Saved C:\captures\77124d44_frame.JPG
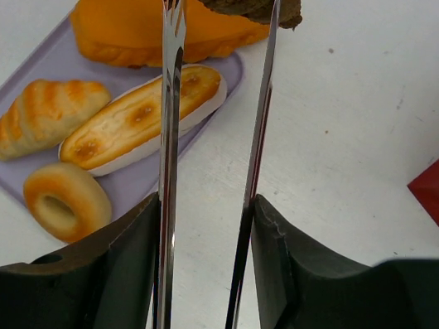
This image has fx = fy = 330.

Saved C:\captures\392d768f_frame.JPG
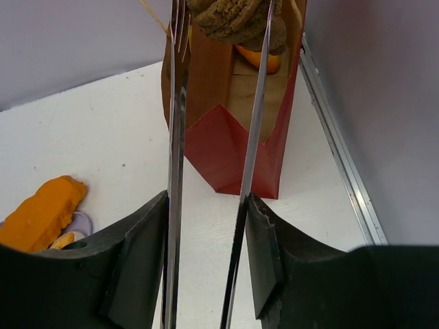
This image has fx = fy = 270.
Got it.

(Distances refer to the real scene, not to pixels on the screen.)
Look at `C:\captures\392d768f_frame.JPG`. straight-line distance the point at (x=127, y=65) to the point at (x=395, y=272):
648 mm
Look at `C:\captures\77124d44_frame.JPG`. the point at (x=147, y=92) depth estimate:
359 mm
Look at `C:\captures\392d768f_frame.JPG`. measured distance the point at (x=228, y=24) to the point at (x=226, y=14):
5 mm
